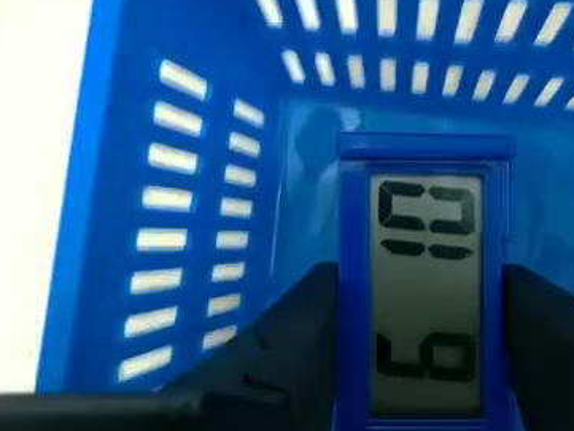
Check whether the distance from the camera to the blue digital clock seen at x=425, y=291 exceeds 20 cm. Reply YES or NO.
NO
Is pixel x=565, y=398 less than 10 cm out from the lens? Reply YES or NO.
YES
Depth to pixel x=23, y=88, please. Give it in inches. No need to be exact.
6
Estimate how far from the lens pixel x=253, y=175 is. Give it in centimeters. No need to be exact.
12
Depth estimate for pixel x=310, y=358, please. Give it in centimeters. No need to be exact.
7
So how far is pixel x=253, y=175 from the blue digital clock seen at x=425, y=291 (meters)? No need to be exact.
0.05
